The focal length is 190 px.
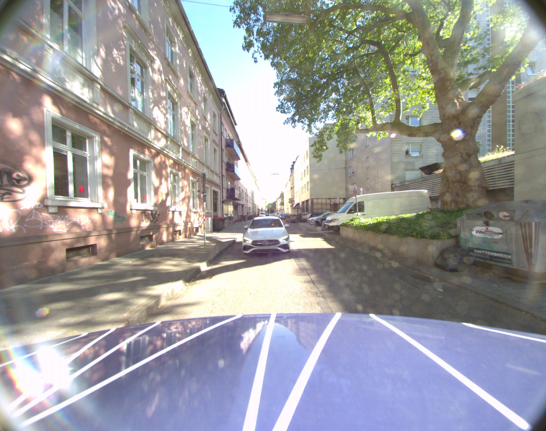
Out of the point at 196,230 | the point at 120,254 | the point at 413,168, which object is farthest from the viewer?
the point at 413,168

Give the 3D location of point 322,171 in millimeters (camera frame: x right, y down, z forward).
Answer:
(8038, -7656, 31683)

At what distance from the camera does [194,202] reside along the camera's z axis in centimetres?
1272

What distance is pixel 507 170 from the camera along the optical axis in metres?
11.6

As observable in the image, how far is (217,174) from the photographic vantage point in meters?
17.3

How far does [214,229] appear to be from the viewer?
591 inches

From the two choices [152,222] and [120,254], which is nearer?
[120,254]

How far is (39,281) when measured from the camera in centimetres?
394

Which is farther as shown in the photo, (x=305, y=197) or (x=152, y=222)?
(x=305, y=197)

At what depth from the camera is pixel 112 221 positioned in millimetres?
5900

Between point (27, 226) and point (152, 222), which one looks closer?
point (27, 226)

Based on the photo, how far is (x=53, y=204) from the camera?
4445 millimetres

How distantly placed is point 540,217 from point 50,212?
10.1m

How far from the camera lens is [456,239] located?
5189 millimetres

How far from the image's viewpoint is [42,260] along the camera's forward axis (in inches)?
158

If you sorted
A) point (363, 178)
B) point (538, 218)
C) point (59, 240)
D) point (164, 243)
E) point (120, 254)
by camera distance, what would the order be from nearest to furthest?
point (538, 218) < point (59, 240) < point (120, 254) < point (164, 243) < point (363, 178)

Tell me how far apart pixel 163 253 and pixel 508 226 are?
9764 mm

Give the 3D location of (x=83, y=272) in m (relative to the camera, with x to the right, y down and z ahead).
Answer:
(-4.83, 1.39, 4.87)

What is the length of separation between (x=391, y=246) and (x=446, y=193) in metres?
4.44

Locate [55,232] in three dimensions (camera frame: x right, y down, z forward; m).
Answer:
(-4.94, 0.33, 4.34)

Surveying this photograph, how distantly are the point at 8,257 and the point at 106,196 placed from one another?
8.38 feet

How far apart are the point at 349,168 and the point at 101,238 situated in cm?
3119

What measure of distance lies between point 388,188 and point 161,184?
2089cm
